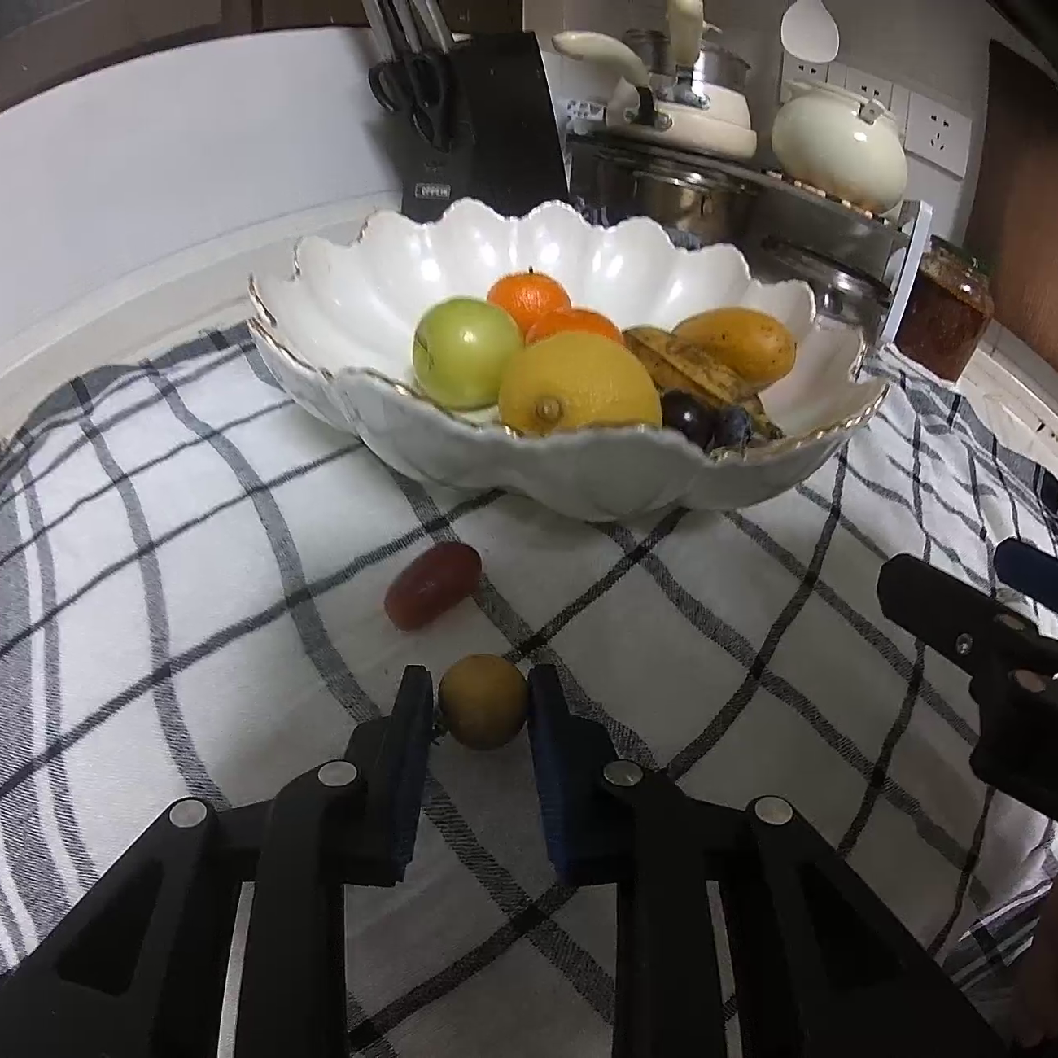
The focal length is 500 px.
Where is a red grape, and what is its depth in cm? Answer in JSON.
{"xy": [431, 583], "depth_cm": 14.8}
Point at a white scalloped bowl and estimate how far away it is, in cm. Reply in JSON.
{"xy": [768, 481], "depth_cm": 12.9}
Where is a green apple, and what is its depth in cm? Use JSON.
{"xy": [464, 349], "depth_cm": 18.7}
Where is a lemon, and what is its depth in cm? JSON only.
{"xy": [579, 391], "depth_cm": 13.4}
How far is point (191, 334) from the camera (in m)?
0.313
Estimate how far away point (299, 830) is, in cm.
6.1
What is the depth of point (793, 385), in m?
0.202
